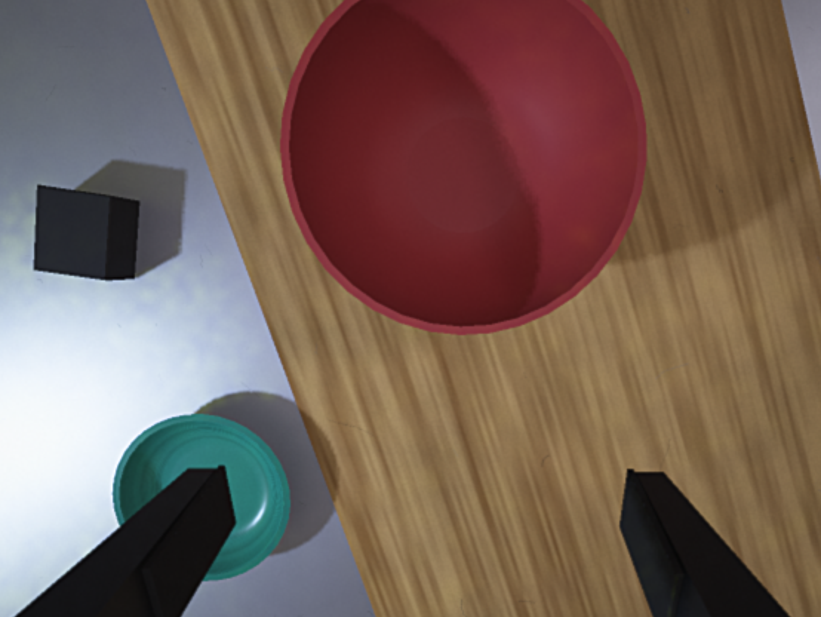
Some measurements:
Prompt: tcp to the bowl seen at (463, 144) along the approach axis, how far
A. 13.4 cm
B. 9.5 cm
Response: A.

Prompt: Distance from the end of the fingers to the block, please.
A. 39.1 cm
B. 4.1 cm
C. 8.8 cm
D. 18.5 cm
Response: D.

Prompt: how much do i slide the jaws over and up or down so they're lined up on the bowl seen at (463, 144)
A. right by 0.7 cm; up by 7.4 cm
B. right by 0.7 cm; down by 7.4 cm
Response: A.

